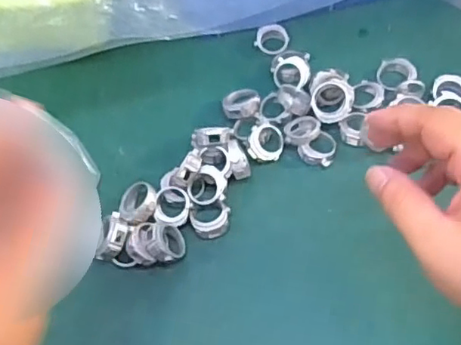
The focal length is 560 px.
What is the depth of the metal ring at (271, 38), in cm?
44.1
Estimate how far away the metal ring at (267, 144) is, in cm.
38.5
